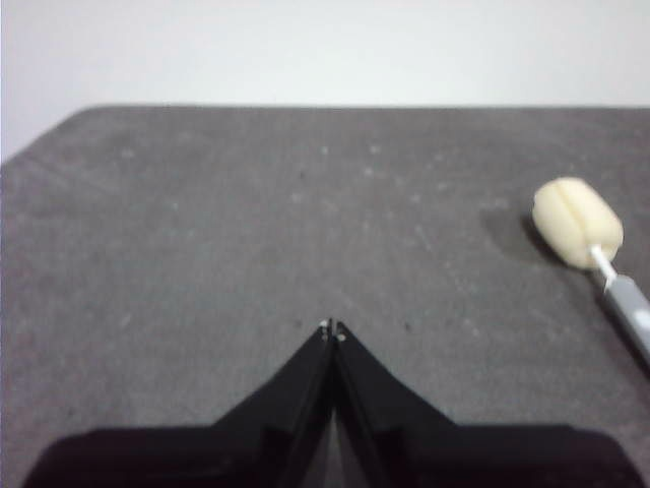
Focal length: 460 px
<question>How far does the surface at <459, 348> sit from the surface at <131, 180>? Tell me briefly.</question>
<answer>The distance is about 38.4 centimeters.</answer>
<question>How far does the surface at <9, 272> lie from the point of view of this shot? Tell me briefly.</question>
<answer>Maybe 35.4 centimeters.</answer>
<question>Could you estimate how much farther the surface at <374, 161> is from the camera than the surface at <584, 331>? Tell me briefly.</question>
<answer>The surface at <374, 161> is 24.1 centimeters farther back.</answer>
<question>For this image, determine the depth of the cup brush at <578, 223>. Tell me briefly.</question>
<answer>About 35.5 centimeters from the camera.</answer>
<question>Depth-wise, the surface at <305, 353> or the surface at <459, 348>: which comes first? Tell me briefly.</question>
<answer>Looks like the surface at <305, 353>.</answer>
<question>Camera distance of the surface at <131, 180>? Tell me briefly.</question>
<answer>49.7 centimeters, roughly.</answer>
<question>If you stretched a string from the cup brush at <578, 223> straight to the surface at <9, 272>, how long would it be? Tell me briefly.</question>
<answer>It's about 43.7 centimeters.</answer>
<question>Tell me how far into the scene the surface at <609, 172> sits, measured from the camera. Tell me briefly.</question>
<answer>53.3 centimeters from the camera.</answer>
